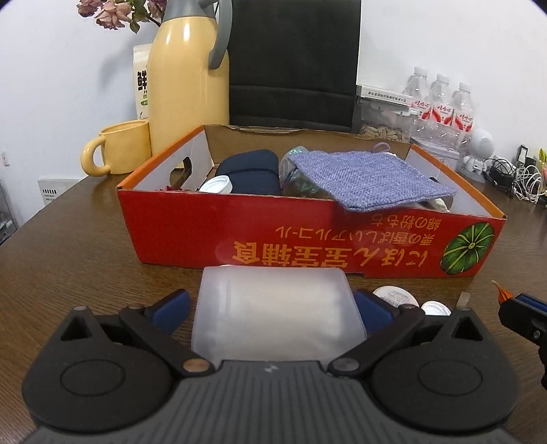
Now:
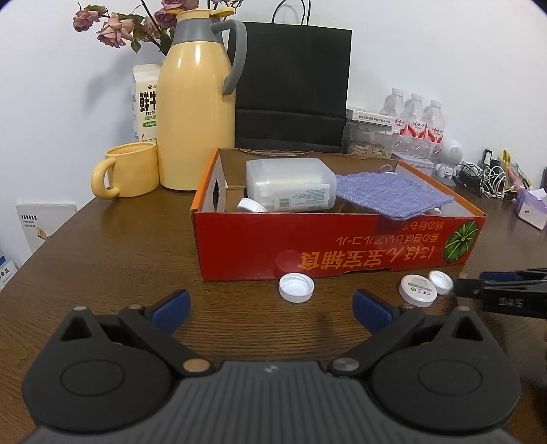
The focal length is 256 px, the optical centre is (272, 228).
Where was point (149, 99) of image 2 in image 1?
[147, 78]
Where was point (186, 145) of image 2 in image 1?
[171, 122]
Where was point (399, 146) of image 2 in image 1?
[422, 131]
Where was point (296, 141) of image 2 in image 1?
[301, 120]
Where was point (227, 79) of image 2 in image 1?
[211, 53]
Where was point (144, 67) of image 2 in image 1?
[143, 47]
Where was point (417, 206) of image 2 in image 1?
[392, 195]
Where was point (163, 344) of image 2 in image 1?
on the gripper
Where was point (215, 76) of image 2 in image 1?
[203, 51]
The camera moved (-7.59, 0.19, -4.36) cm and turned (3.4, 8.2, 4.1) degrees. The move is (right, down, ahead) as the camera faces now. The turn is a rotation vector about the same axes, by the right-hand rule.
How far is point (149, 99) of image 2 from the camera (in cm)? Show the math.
Match in image 1: (147, 78)
Lens distortion: too large to triangulate
Depth ≈ 40.3 cm
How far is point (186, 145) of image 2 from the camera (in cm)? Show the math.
Match in image 1: (171, 122)
Lens distortion: too large to triangulate
Depth ≈ 36.9 cm
